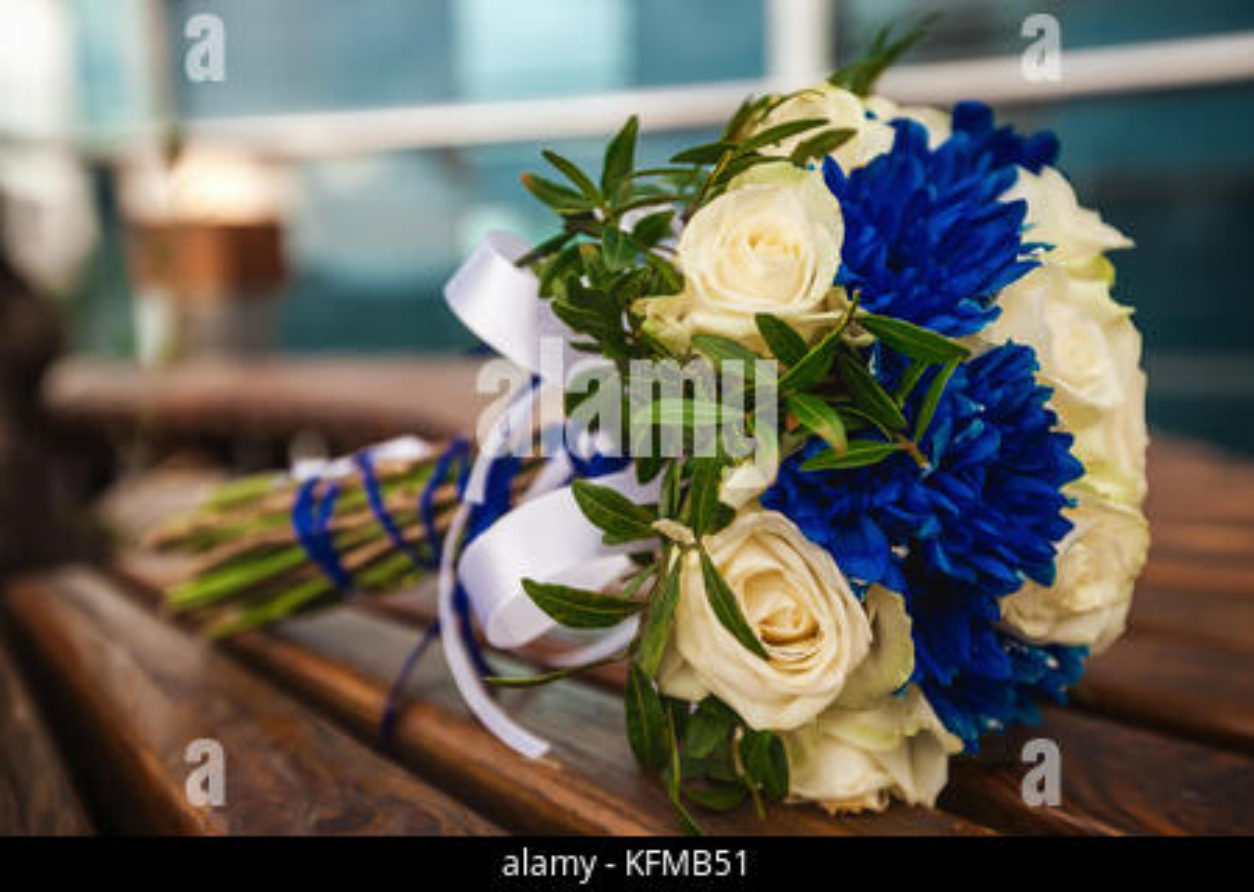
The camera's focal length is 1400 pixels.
1. what depth is the white satin ribbon located at <539, 517> at
Roughly is fine. Reply in plain English.
434 millimetres from the camera.
2. how far is the wedding bouquet located at <812, 447> from the white satin ribbon located at <539, 517> in real life
Roughly is fine. Reply in plain English.
Roughly 95 millimetres in a straight line.
3. Find the true width of the wedding bouquet. Roughly is fine. Reply in plain English.
Something like 211 millimetres.
